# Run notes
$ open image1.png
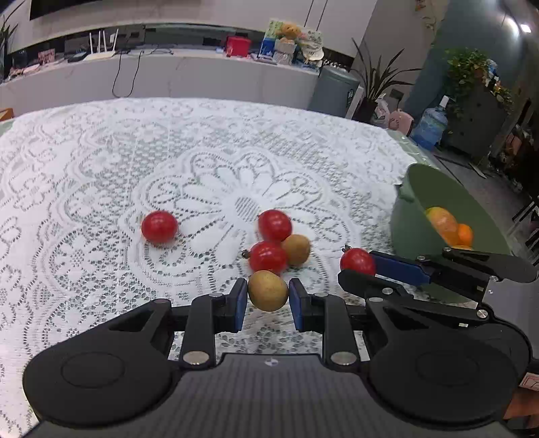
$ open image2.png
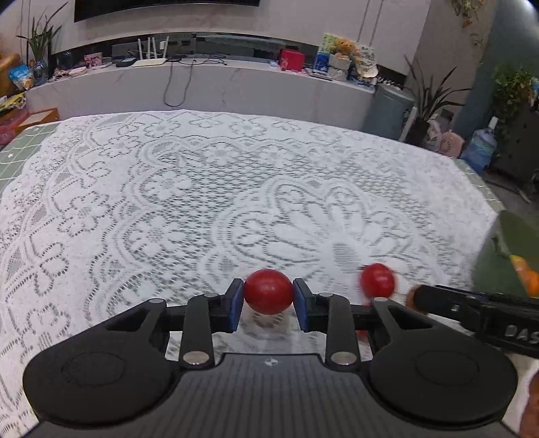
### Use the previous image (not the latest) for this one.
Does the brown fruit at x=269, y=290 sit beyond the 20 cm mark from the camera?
no

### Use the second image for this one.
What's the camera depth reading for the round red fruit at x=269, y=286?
Roughly 14.1 cm.

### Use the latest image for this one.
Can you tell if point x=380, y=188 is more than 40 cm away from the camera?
no

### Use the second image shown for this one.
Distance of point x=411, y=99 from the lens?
About 117.6 cm.

